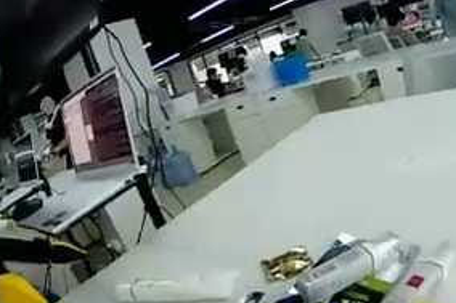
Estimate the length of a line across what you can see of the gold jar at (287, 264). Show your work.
Actual span ≈ 6.5 cm
Edge pixels: (263, 274), (310, 255)
Apparent span = √((310 − 263)² + (274 − 255)²) = 51 px
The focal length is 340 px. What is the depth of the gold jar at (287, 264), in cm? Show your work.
Depth = focal length × actual span ÷ apparent span = 340 × 6.5 ÷ 51 = 43.3 cm
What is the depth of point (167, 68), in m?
5.284
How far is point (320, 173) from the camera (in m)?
0.694
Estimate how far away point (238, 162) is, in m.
3.885
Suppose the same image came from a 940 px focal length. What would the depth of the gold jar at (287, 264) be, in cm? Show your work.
Depth = focal length × actual span ÷ apparent span = 940 × 6.5 ÷ 51 = 119.8 cm
